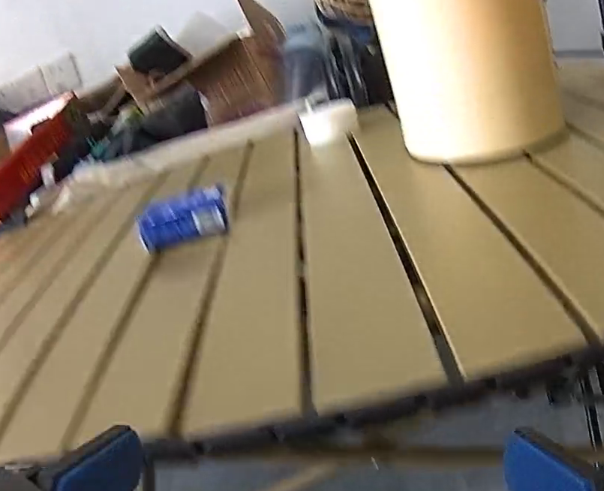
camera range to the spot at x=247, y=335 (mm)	286
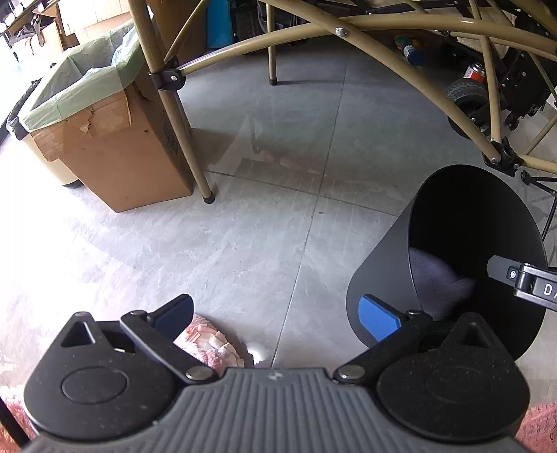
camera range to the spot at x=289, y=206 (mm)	532
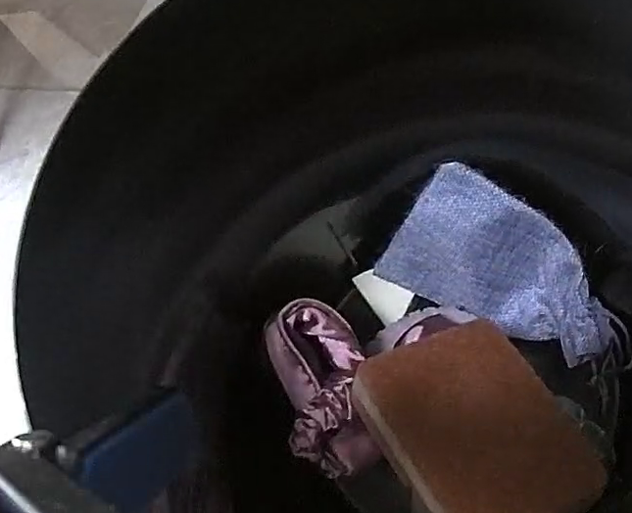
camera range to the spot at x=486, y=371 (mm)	315
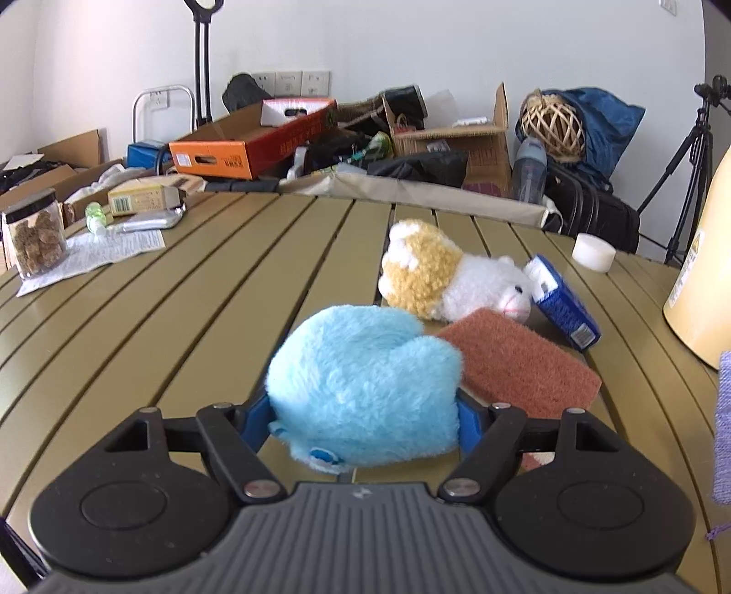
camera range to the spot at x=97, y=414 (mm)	156
